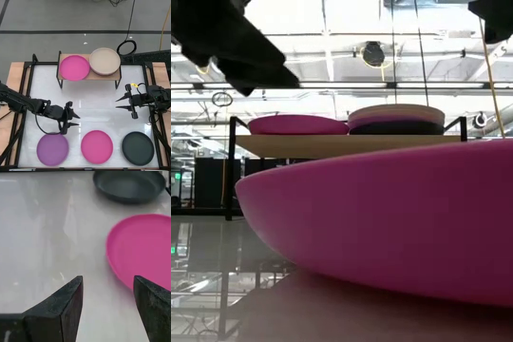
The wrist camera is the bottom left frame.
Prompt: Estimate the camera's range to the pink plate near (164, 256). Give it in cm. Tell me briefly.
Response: Around 28.5 cm.

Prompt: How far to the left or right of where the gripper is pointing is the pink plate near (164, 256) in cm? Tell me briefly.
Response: About 12.0 cm to the right, I think.

